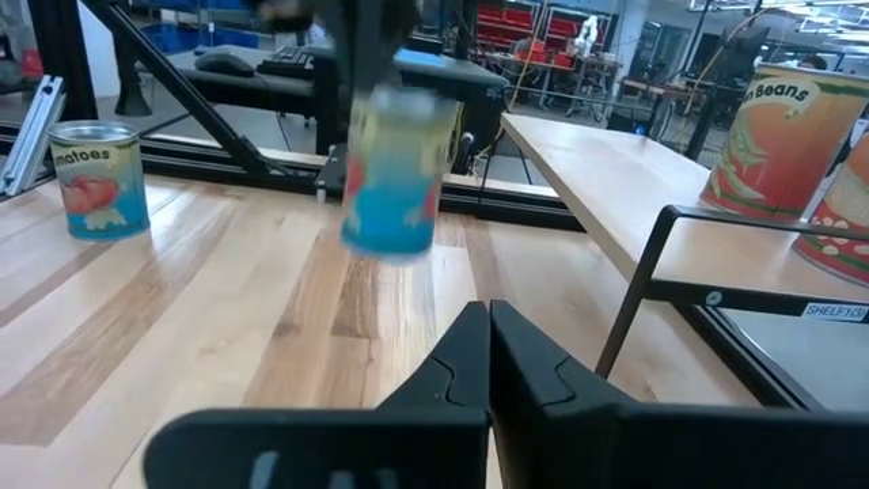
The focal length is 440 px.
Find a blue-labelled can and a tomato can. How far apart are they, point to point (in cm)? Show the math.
Blue-labelled can: at (402, 120), depth ≈ 24.9 cm
Tomato can: at (837, 253), depth ≈ 23.9 cm
Difference in the image plane ≈ 25.0 cm
Depth difference = 24.9 - 23.9 = 1.0 cm
Total distance = sqrt(difference in the image plane^2 + depth difference^2) = sqrt(25.0^2 + 1.0^2) = 25.0 cm
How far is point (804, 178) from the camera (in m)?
0.296
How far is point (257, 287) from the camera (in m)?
0.399
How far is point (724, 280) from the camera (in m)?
0.215
